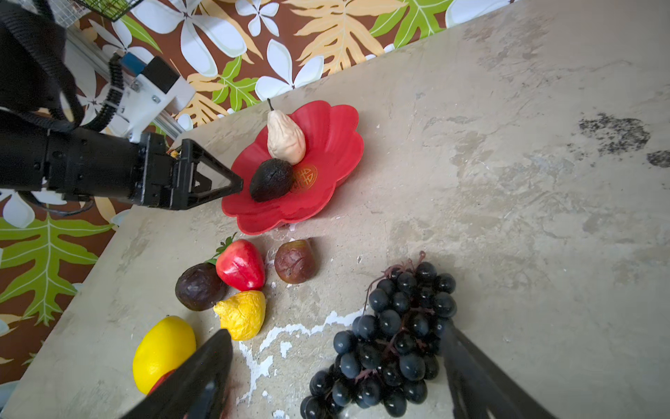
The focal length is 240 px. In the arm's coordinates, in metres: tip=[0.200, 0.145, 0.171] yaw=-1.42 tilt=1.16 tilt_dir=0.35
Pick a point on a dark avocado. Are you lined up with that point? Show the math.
Dark avocado: at (270, 185)
Where the gripper would land, going straight down: (396, 369)
Gap right in the image ≈ -0.161 m
Gap up in the image ≈ 0.239 m
Image right, in the arm's axes = (cos(yaw), sin(yaw)) = (cos(-1.42), sin(-1.42)) = (0.150, -0.989)
Image up, in the arm's axes = (-sin(yaw), cos(yaw)) = (0.989, 0.150)
Move = gap right × image right + gap up × image up = -0.161 × (0.150, -0.989) + 0.239 × (0.989, 0.150) = (0.212, 0.195) m
Goal = tip + move = (0.200, 0.145) + (0.212, 0.195) = (0.412, 0.340) m
Length of the move = √(0.212² + 0.195²) = 0.288 m
Lined up (within 0.02 m)? 0.288 ≥ 0.02, so no
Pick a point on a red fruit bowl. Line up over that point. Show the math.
Red fruit bowl: at (333, 141)
Where the gripper would land, going straight down: (396, 369)
Gap right in the image ≈ -0.061 m
Gap up in the image ≈ 0.315 m
Image right, in the arm's axes = (cos(yaw), sin(yaw)) = (cos(-1.42), sin(-1.42)) = (0.150, -0.989)
Image up, in the arm's axes = (-sin(yaw), cos(yaw)) = (0.989, 0.150)
Move = gap right × image right + gap up × image up = -0.061 × (0.150, -0.989) + 0.315 × (0.989, 0.150) = (0.302, 0.108) m
Goal = tip + move = (0.200, 0.145) + (0.302, 0.108) = (0.502, 0.253) m
Length of the move = √(0.302² + 0.108²) = 0.321 m
Lined up to begin with (within 0.02 m)? 0.321 ≥ 0.02, so no
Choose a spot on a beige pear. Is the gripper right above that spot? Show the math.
Beige pear: at (284, 133)
Where the gripper would land, going straight down: (396, 369)
Gap right in the image ≈ -0.126 m
Gap up in the image ≈ 0.310 m
Image right, in the arm's axes = (cos(yaw), sin(yaw)) = (cos(-1.42), sin(-1.42)) = (0.150, -0.989)
Image up, in the arm's axes = (-sin(yaw), cos(yaw)) = (0.989, 0.150)
Move = gap right × image right + gap up × image up = -0.126 × (0.150, -0.989) + 0.310 × (0.989, 0.150) = (0.288, 0.171) m
Goal = tip + move = (0.200, 0.145) + (0.288, 0.171) = (0.488, 0.316) m
Length of the move = √(0.288² + 0.171²) = 0.335 m
Lined up (within 0.02 m)? 0.335 ≥ 0.02, so no
